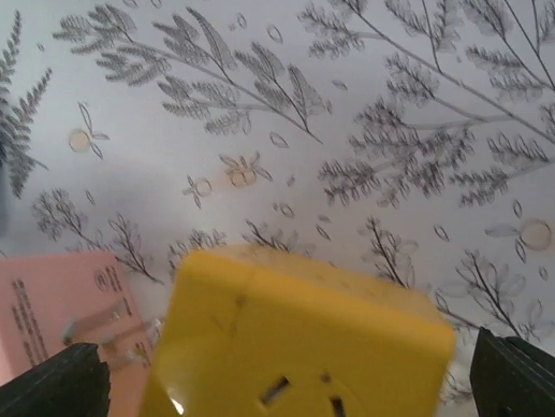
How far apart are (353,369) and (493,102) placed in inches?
3.89

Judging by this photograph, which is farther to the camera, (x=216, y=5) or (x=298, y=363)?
(x=216, y=5)

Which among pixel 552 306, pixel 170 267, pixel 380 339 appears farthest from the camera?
pixel 170 267

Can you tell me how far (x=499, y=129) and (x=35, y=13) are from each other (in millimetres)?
174

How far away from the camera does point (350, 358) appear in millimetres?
89

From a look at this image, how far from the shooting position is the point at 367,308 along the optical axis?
92 mm

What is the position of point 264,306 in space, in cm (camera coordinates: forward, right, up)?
(9.3, -0.3, -2.0)

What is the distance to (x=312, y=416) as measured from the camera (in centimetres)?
9.0

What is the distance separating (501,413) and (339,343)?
0.114 ft

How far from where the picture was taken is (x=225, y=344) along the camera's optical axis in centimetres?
9.4

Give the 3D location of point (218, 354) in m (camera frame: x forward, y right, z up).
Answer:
(0.094, -0.012, -0.030)

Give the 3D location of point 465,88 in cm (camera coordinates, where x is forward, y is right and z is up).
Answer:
(14.4, 6.0, 3.8)

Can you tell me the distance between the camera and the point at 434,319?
0.095 m

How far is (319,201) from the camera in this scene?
152 millimetres

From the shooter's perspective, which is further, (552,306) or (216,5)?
(216,5)

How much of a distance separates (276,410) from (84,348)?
39mm

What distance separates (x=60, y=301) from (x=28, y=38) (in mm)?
110

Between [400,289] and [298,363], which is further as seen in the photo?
[400,289]

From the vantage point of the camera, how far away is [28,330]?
0.113 metres

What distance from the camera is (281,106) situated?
0.156 metres

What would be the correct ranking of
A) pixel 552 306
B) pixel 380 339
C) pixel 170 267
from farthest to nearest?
pixel 170 267
pixel 552 306
pixel 380 339

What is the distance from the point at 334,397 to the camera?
8.9cm

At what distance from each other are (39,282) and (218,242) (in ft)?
0.184
